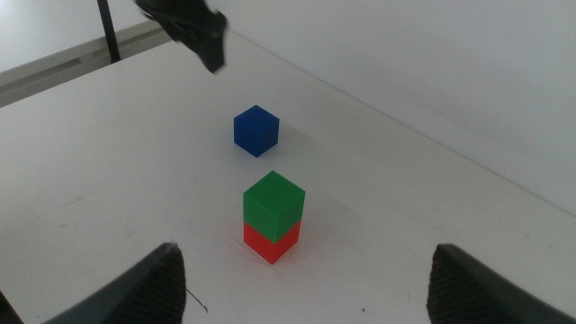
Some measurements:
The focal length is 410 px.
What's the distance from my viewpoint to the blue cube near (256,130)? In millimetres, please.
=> 600 mm
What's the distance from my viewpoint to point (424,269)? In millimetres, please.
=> 515 mm
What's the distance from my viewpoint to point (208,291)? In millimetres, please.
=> 469 mm
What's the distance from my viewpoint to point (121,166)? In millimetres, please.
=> 595 mm
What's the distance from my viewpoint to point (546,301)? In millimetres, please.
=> 498 mm
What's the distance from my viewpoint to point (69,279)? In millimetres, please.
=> 467 mm
